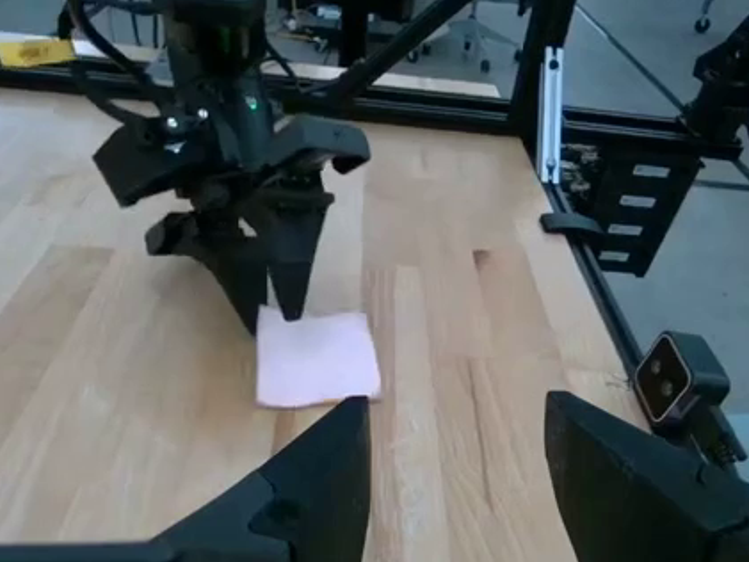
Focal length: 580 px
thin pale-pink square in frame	yes
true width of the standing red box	not in frame
